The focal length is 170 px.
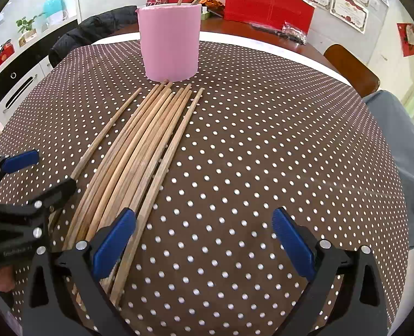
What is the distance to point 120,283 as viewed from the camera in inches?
3.45

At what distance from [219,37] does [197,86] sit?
0.839 ft

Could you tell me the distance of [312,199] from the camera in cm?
13.4

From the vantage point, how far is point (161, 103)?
18.0 centimetres

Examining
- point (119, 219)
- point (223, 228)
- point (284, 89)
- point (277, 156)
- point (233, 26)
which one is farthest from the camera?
point (233, 26)

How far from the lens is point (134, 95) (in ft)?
0.615

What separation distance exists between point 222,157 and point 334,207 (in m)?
0.125

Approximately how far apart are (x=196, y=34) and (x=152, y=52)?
0.062 metres

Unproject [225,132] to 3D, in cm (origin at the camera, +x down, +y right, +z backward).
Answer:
(-3.5, 1.8, -16.5)

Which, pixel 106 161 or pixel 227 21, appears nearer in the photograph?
pixel 106 161

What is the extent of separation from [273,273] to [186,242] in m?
0.071

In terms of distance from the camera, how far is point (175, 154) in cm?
14.9

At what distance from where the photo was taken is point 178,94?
0.189 m

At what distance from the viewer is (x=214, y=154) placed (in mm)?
151

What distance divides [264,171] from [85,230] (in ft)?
0.536

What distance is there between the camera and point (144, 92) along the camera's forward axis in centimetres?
19.2

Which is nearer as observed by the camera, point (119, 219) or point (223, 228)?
point (119, 219)

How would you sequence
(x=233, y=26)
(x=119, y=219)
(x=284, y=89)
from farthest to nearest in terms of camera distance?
1. (x=233, y=26)
2. (x=284, y=89)
3. (x=119, y=219)

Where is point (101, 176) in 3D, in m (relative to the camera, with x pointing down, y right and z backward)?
(0.008, -0.093, -0.129)

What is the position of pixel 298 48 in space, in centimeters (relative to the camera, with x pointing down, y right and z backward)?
(-40.6, 31.8, -40.6)

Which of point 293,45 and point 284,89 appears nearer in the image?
point 284,89

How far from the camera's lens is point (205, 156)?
15.0 centimetres

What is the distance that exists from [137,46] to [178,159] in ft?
1.095
